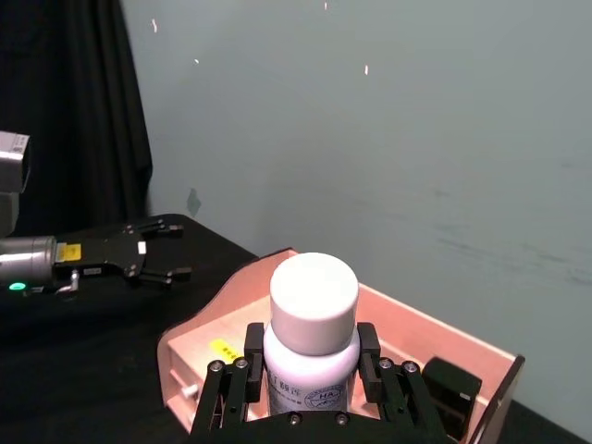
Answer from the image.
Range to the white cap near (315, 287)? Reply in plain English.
Roughly 13.5 centimeters from the viewpoint.

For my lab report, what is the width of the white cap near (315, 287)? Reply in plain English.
My estimate is 3.1 centimeters.

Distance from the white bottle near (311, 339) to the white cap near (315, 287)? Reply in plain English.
Close to 1.9 centimeters.

